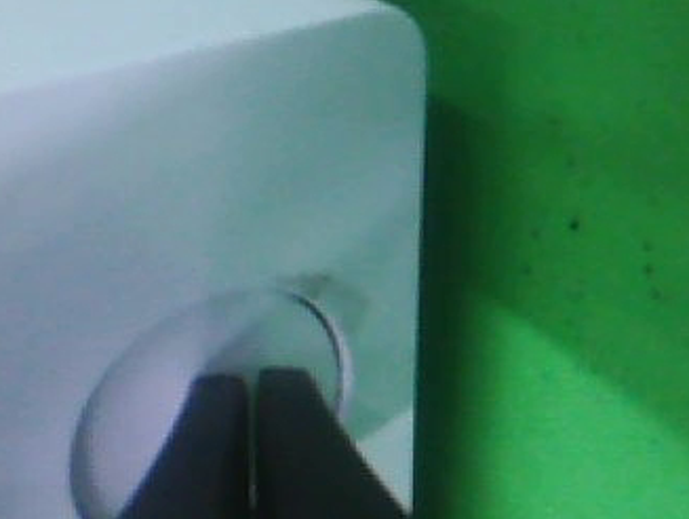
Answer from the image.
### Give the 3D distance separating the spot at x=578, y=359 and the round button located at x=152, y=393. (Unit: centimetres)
4.8 centimetres.

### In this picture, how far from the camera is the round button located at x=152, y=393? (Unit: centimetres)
11.1 centimetres.

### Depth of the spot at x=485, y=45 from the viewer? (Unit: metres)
0.124 metres.

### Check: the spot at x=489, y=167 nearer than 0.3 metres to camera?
Yes.

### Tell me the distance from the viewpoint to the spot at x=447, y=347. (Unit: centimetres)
14.7 centimetres.

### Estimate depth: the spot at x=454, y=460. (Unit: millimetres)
152 millimetres.

